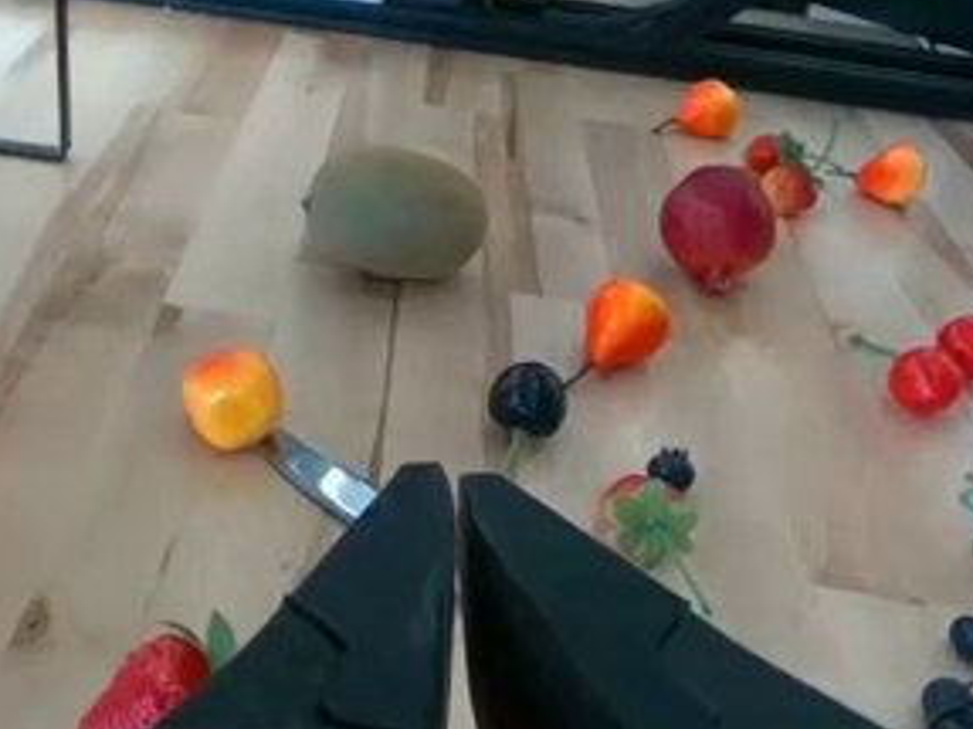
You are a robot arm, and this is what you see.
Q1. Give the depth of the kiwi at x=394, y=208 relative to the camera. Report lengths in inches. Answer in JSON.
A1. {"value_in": 16.6}

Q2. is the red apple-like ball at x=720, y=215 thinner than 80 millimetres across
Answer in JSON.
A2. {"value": true}

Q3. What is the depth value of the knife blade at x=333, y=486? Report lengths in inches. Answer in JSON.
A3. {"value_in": 13.1}

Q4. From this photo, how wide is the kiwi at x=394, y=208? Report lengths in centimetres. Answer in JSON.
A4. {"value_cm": 4.9}

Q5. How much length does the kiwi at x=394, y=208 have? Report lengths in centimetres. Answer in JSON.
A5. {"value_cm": 7.1}

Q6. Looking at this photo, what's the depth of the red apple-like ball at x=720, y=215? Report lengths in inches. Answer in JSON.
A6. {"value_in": 17.6}

